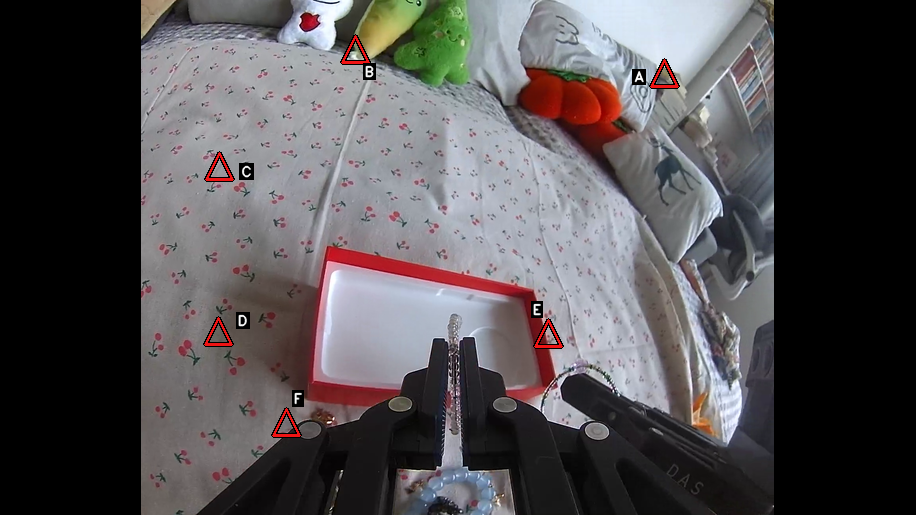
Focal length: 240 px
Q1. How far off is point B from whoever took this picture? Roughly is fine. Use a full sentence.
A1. The depth of point B is 16 in.

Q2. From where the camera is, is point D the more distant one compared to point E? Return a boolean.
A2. False

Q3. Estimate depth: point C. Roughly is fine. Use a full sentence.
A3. The camera sees point C at a depth of 8 in.

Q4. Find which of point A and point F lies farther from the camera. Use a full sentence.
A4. Between point A and point F, the one lying at greater depth is point A.

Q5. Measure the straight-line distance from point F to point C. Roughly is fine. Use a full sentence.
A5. Taking depth into account, point F and point C are 9 in apart.

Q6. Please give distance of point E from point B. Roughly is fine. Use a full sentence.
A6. Point E and point B are 23 in apart.

